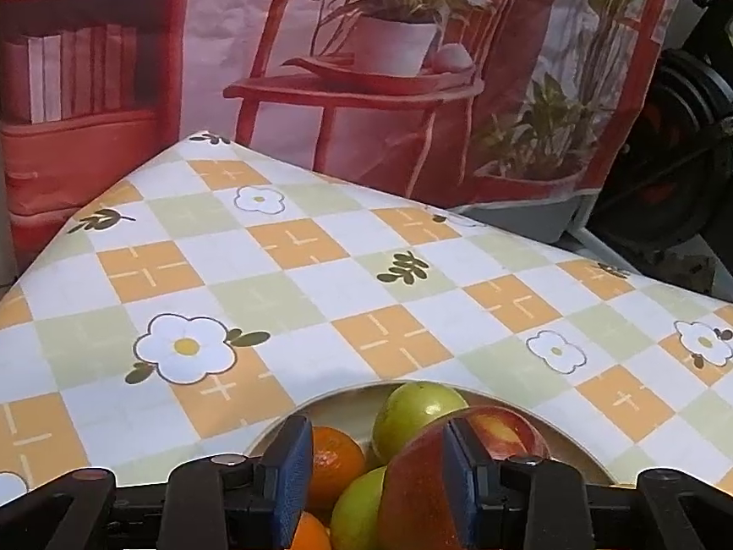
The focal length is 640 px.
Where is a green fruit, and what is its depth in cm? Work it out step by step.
Location: (417, 404)
Edge pixels: (372, 439), (447, 385)
Size in pixels = √((447 - 372)² + (439 - 385)²) = 92 px
Real size ≈ 4.1 cm
Depth = focal length · real size / size in pixels = 640 · 4.1 / 92 = 28.5 cm
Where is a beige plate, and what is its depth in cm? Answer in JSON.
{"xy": [351, 411], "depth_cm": 29.3}
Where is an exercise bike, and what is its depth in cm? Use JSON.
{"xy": [675, 185], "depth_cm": 133.1}
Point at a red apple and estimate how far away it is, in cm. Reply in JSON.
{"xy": [417, 533], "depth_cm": 17.7}
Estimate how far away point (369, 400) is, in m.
0.300
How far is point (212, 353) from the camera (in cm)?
33.2
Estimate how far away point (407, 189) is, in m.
1.029
